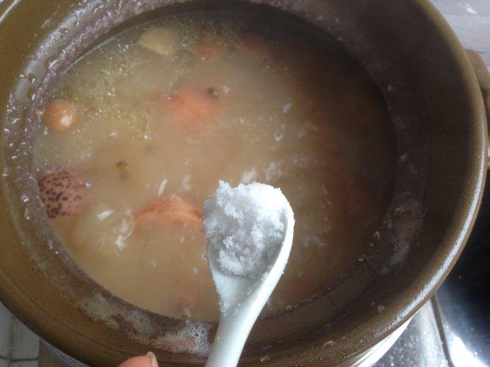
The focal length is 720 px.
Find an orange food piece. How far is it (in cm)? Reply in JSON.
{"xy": [171, 212], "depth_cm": 34.5}
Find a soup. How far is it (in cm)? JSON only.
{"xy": [203, 139], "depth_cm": 36.8}
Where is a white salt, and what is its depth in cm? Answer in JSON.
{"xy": [245, 226], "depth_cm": 26.7}
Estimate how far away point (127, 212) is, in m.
0.35
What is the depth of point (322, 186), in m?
0.36
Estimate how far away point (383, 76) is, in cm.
35.7
